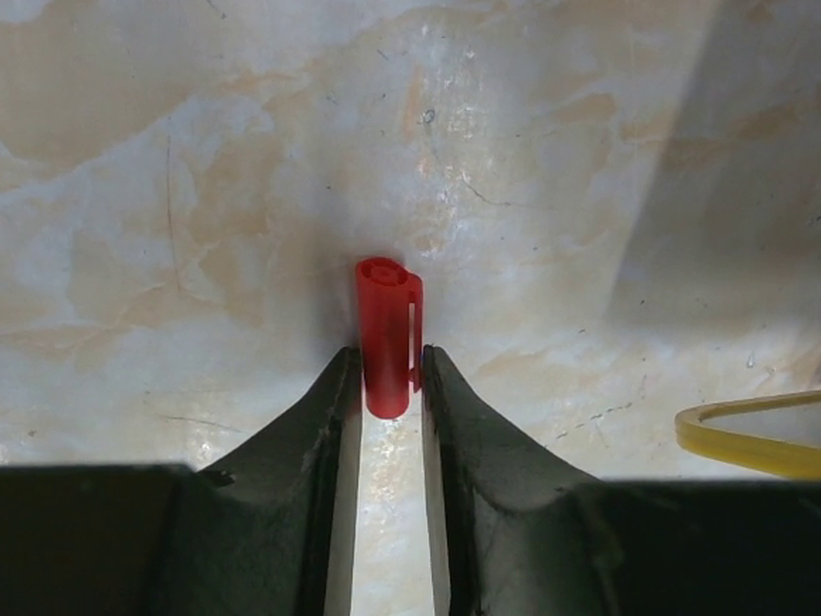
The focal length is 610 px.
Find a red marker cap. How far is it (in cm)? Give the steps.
Position in the image: (390, 339)
Opposite edges: (361, 338), (422, 338)
Span in the image = 422 - 361 = 61 px
Actual span ~ 1.5 cm
Depth = focal length * actual span / span in the image = 610 * 1.5 / 61 = 15.0 cm
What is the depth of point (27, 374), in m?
0.134
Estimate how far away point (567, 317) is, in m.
0.163
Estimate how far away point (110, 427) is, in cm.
14.6
